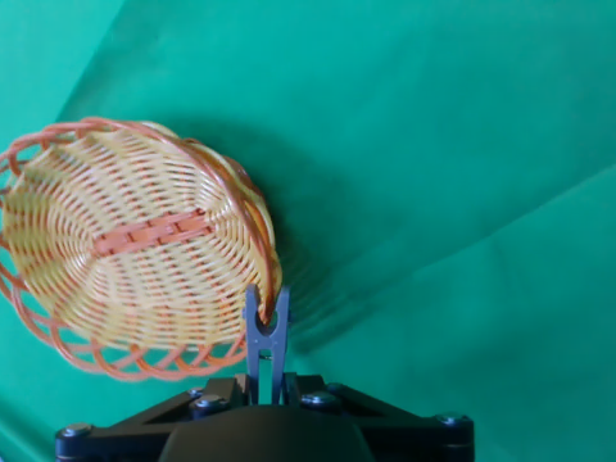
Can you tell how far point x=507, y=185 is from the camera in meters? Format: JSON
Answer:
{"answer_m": 0.232}
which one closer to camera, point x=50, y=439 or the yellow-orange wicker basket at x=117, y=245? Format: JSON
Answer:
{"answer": "yellow-orange wicker basket at x=117, y=245"}
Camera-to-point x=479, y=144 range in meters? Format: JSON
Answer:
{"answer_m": 0.229}
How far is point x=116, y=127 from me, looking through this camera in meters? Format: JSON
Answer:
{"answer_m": 0.271}
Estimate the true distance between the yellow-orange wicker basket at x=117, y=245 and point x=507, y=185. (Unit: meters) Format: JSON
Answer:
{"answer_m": 0.197}
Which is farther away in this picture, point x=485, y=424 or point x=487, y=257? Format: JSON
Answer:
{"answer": "point x=485, y=424"}
